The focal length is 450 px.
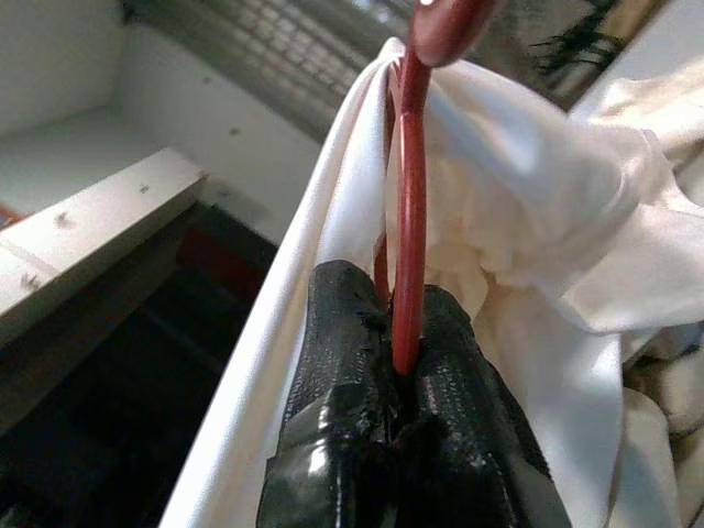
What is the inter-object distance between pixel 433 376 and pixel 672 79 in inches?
16.14

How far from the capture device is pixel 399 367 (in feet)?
0.208

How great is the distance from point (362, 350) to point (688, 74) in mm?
404

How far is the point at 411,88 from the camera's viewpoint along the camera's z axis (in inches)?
2.77

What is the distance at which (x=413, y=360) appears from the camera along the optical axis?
0.209ft

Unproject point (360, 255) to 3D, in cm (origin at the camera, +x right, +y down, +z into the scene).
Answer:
(0.1, -0.1, 10.6)

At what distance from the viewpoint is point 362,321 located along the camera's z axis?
0.223ft

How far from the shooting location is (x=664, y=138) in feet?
1.010

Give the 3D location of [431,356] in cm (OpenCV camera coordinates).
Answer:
(1.1, 1.4, 6.4)

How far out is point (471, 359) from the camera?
6.5cm

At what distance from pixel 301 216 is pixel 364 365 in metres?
0.060

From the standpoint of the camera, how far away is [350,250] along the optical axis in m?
0.106

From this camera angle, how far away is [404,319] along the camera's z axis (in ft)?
0.213

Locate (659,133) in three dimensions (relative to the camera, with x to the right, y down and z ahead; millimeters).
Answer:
(216, -90, 313)

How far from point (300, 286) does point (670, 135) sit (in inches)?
12.63

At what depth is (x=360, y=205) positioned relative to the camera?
0.352 feet
